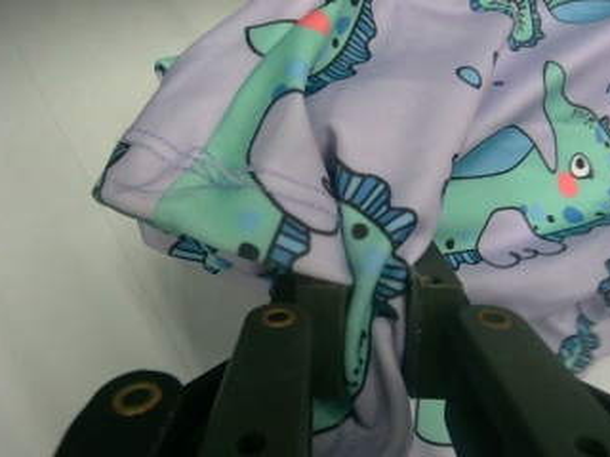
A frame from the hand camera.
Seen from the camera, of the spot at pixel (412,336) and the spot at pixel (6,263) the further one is the spot at pixel (6,263).
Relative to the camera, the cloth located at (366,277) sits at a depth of 0.080 m.
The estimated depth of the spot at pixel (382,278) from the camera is 0.081 m.
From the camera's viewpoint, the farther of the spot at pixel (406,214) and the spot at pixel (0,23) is the spot at pixel (0,23).
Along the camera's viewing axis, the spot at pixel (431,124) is 0.088 m out.
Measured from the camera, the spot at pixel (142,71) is 0.171 m away.
